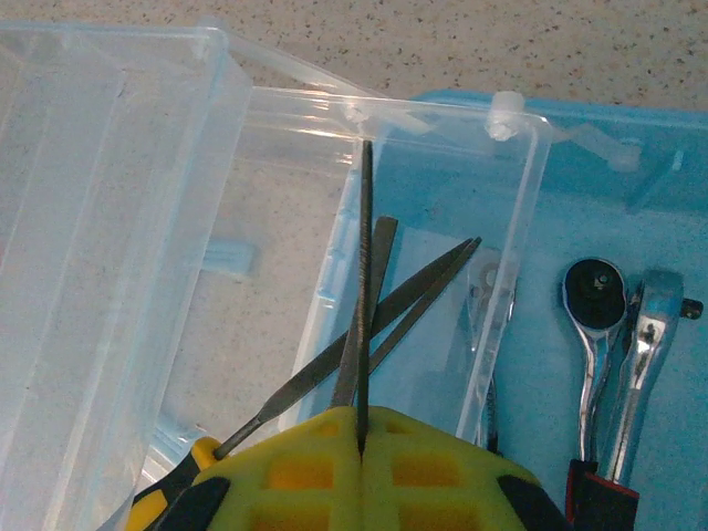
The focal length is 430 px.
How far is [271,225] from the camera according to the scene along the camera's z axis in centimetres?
25.1

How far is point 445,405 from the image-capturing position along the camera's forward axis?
20.5 cm

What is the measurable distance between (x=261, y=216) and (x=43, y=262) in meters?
0.12

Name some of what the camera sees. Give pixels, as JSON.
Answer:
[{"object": "thin file", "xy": [365, 277]}, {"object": "clear tray", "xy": [441, 111]}]

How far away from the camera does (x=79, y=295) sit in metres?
0.15

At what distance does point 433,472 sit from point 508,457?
0.14 metres

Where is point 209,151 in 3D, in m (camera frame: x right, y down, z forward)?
(-0.043, -0.035, 0.128)

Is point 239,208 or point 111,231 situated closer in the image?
point 111,231

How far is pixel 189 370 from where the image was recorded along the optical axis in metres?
0.26

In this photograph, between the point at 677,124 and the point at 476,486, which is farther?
the point at 677,124

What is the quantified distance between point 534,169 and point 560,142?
0.03m

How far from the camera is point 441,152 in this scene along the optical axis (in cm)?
14.9

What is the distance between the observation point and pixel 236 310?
252mm

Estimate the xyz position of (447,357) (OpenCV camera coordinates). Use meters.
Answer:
(0.044, 0.042, 0.208)

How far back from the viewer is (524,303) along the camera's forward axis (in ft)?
0.64

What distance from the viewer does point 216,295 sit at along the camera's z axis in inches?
10.12

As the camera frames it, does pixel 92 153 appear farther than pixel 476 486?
Yes

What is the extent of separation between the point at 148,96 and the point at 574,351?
0.20m
